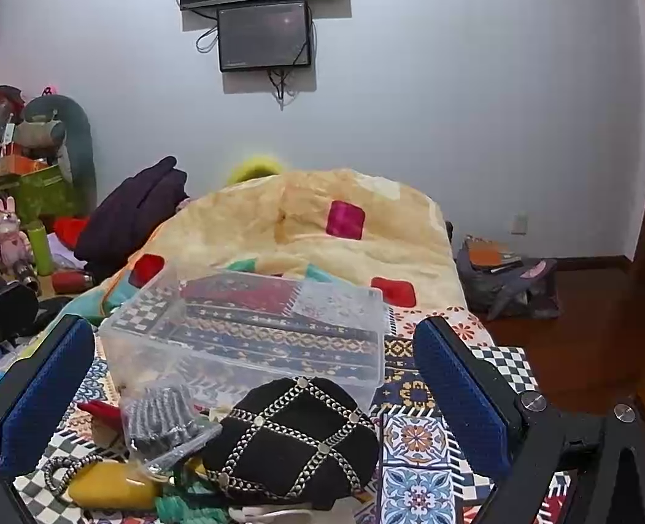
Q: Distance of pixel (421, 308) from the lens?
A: 64.6 cm
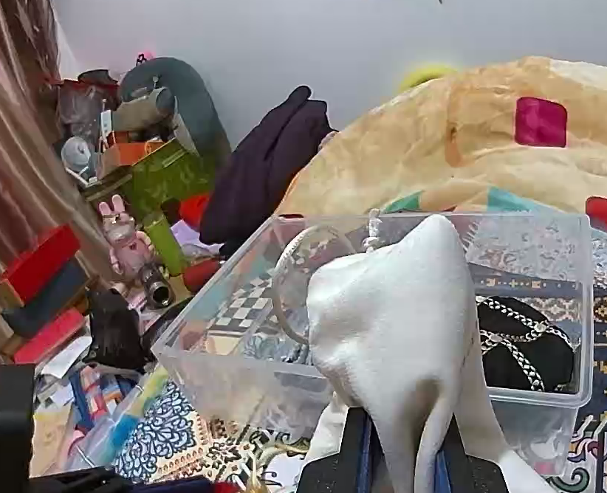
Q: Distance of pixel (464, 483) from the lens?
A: 7.6 cm
